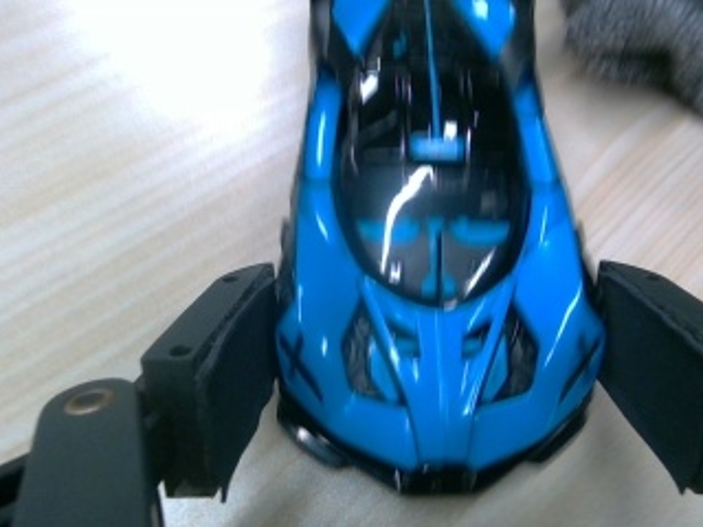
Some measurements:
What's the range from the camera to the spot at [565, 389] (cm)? 7.8
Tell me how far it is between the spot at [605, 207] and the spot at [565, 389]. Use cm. 7.8
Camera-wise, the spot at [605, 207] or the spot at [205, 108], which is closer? spot at [605, 207]
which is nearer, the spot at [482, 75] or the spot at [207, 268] spot at [482, 75]
